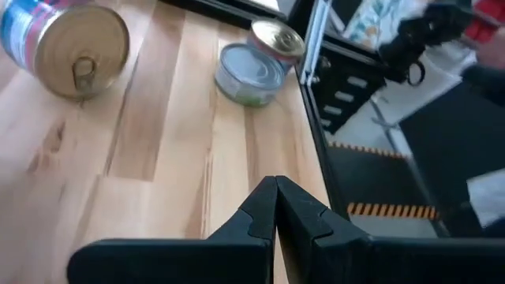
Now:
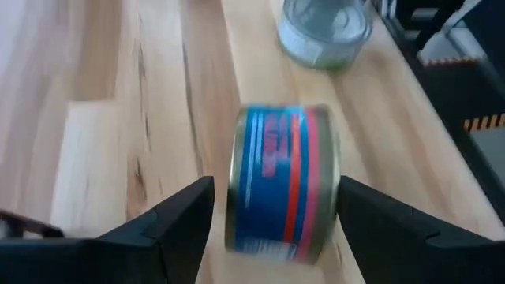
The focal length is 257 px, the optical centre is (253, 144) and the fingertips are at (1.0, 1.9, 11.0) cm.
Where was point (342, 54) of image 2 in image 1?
[255, 94]
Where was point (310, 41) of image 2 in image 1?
[233, 78]
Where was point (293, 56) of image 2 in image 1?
[220, 87]
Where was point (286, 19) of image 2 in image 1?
[220, 61]
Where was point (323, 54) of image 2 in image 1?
[242, 91]
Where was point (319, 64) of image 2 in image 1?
[238, 97]
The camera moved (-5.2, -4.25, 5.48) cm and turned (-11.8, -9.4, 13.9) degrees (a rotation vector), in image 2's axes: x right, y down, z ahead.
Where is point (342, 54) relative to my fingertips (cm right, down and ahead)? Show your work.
Same point in image 1: (255, 94)
Lens distortion: small
Without the rotation = (255, 94) rotated by (11.8, 9.4, -13.9) degrees = (279, 31)
Disparity in x = 279 - 342 = -63 px
Pixels from centre = 279 - 253 = 26 px
Depth = (focal length * move right - pixels from centre * move ahead) / disparity = (257 * (-5.2) - 26 * 5.48) / (-63) = (-1336.4 - 142.48) / (-63) = -1478.88 / (-63) = 23.5 cm
Right of the camera = (x - centre x) * depth / focal length = (342 - 253) * 23.5 / 257 = 8.1 cm
Down from the camera = (y - centre y) * depth / focal length = (54 - 144) * 23.5 / 257 = -8.2 cm
From the fingertips = (right, down, depth) - fingertips = (8.1, -8.2, 23.5) - (1.0, 1.9, 11.0) = (7.1, -10.1, 12.5) cm
If I closed now, would that point be between the fingertips? no
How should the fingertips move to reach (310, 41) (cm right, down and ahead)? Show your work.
Same point in image 1: (233, 78)
Lens distortion: small
Without the rotation = (233, 78) rotated by (11.8, 9.4, -13.9) degrees = (252, 21)
Disparity in x = 252 - 310 = -58 px
Pixels from centre = 252 - 253 = -1 px
Depth = (focal length * move right - pixels from centre * move ahead) / disparity = (257 * (-5.2) - (-1) * 5.48) / (-58) = (-1336.4 - (-5.48)) / (-58) = -1330.92 / (-58) = 22.9 cm
Right of the camera = (x - centre x) * depth / focal length = (310 - 253) * 22.9 / 257 = 5.1 cm
Down from the camera = (y - centre y) * depth / focal length = (41 - 144) * 22.9 / 257 = -9.2 cm
From the fingertips = (right, down, depth) - fingertips = (5.1, -9.2, 22.9) - (1.0, 1.9, 11.0) = (4.1, -11.1, 11.9) cm
If I closed now, would that point be between the fingertips? no
